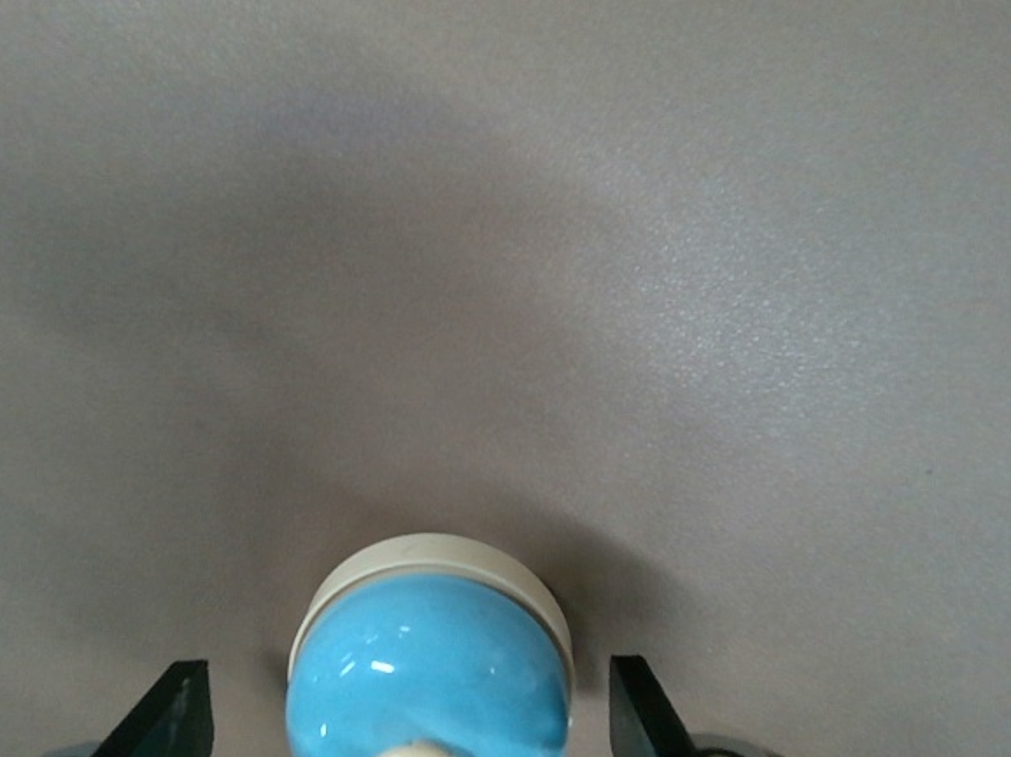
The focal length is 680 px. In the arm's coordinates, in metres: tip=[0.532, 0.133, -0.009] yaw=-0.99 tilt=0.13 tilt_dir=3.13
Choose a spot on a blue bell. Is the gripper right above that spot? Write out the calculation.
Blue bell: at (424, 701)
Where the gripper would land: (409, 670)
Offset right in the image ≈ 0.008 m
Offset up in the image ≈ 0.019 m (measured parallel to the ground, though from here the point appears below the landing spot)
Image right, in the arm's axes = (cos(yaw), sin(yaw)) = (cos(-0.99), sin(-0.99)) = (0.549, -0.836)
Image up, in the arm's axes = (-sin(yaw), cos(yaw)) = (0.836, 0.549)
Move = offset right × image right + offset up × image up = 0.008 × (0.549, -0.836) + 0.019 × (0.836, 0.549) = (0.020, 0.004) m
Target = tip + move = (0.532, 0.133) + (0.020, 0.004) = (0.552, 0.137) m
Length of the move = √(0.020² + 0.004²) = 0.02040 m
Lined up (within 0.02 m)? 0.02040 ≥ 0.02, so no
